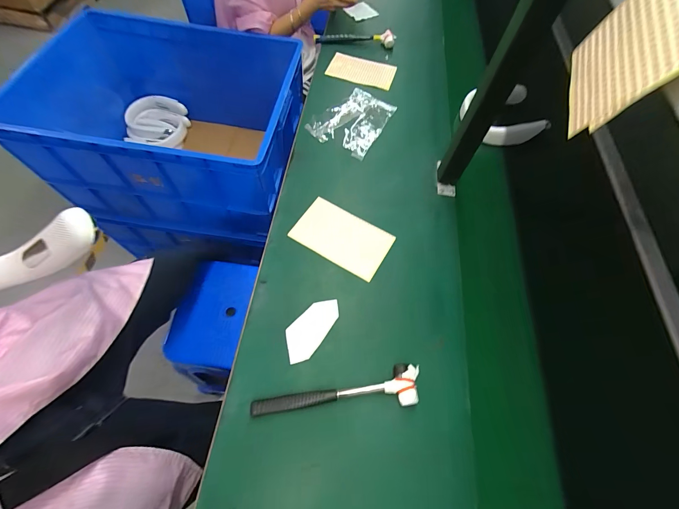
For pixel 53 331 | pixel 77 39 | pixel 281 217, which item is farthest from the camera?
pixel 77 39

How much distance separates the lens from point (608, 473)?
1.811ft

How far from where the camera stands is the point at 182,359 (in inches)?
30.28

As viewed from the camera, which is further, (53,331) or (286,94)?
(286,94)

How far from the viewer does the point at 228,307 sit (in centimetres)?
82.2

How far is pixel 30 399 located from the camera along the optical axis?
0.338 m

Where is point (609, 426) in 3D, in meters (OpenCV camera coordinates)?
(0.515, 0.328, 0.583)

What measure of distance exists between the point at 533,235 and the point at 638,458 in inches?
17.25

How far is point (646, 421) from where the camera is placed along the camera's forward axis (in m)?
0.561

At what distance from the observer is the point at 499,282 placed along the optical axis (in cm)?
69.4

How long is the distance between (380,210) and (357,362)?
31.5 cm

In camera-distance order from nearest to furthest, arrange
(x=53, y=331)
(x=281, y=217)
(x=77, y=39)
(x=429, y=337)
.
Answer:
1. (x=53, y=331)
2. (x=429, y=337)
3. (x=281, y=217)
4. (x=77, y=39)

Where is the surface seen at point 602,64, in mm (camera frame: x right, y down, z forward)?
(241, -174, 280)

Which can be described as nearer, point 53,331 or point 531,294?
point 53,331

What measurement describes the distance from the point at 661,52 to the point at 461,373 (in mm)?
427

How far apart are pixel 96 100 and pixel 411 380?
1.346m

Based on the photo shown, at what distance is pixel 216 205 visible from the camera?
893 mm

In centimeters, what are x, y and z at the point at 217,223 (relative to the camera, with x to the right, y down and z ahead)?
(-38.8, -10.0, 97.4)

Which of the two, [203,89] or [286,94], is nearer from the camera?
[286,94]

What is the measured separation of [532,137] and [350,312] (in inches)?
25.67

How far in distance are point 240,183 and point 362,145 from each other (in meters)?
0.319

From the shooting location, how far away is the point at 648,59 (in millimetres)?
241

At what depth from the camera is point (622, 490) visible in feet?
1.747
